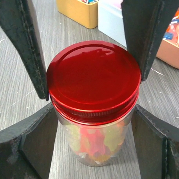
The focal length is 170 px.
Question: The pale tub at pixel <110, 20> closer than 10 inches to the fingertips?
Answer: yes

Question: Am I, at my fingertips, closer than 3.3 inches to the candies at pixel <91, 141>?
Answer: yes

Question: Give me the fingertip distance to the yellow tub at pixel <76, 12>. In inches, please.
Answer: 10.2 inches

